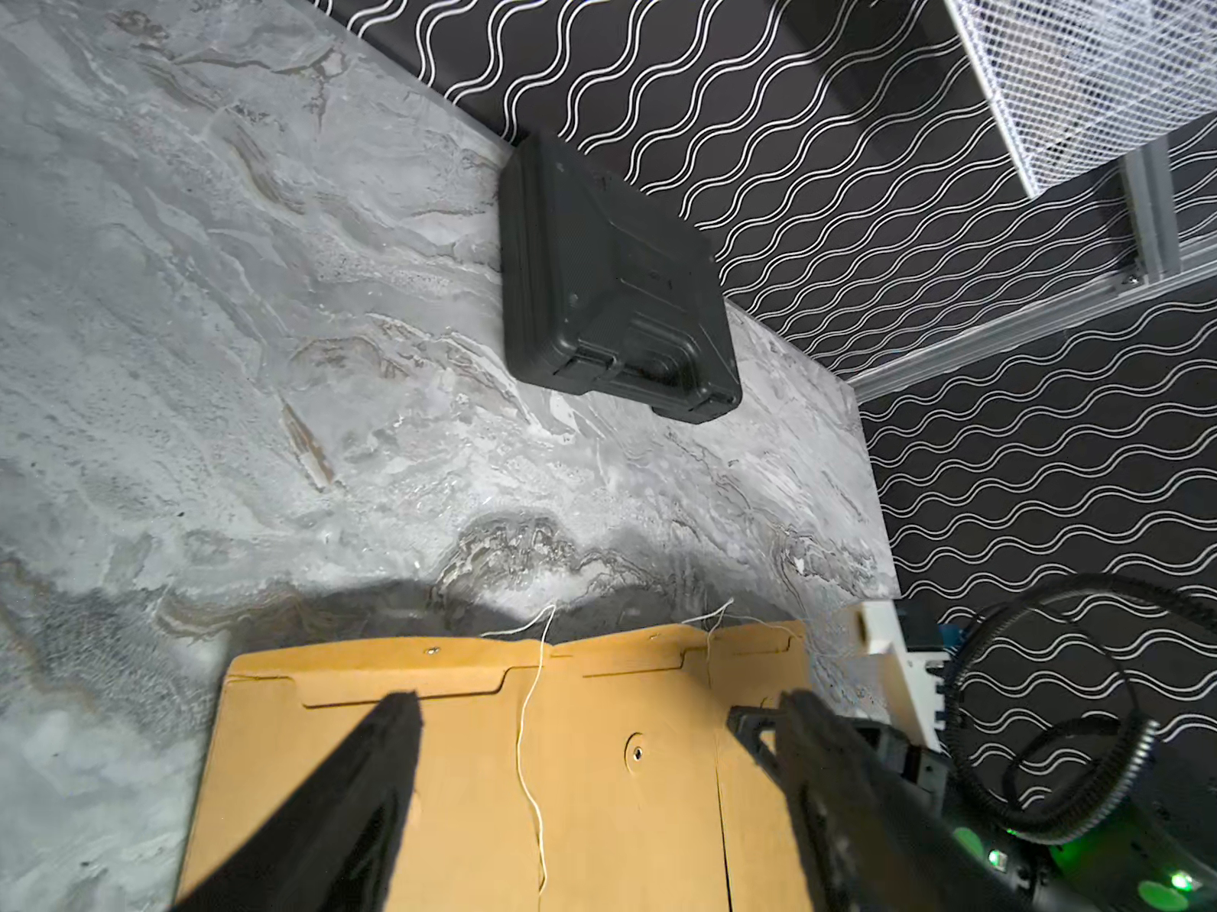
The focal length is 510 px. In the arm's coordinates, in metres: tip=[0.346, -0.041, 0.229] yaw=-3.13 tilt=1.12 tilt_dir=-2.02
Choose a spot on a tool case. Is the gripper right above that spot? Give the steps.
Tool case: at (613, 297)
Going straight down, the gripper lands at: (292, 719)
Offset right in the image: about 0.138 m
Offset up in the image: about 0.265 m
Image right, in the arm's axes = (cos(yaw), sin(yaw)) = (cos(-3.13), sin(-3.13)) = (-1.000, -0.012)
Image up, in the arm's axes = (-sin(yaw), cos(yaw)) = (0.012, -1.000)
Move = offset right * image right + offset up * image up = 0.138 * (-1.000, -0.012) + 0.265 * (0.012, -1.000) = (-0.135, -0.267) m
Target = tip + move = (0.346, -0.041) + (-0.135, -0.267) = (0.211, -0.308) m
Length of the move = sqrt((-0.135)^2 + (-0.267)^2) = 0.299 m
Lined up (within 0.02 m)? 0.299 >= 0.02, so no
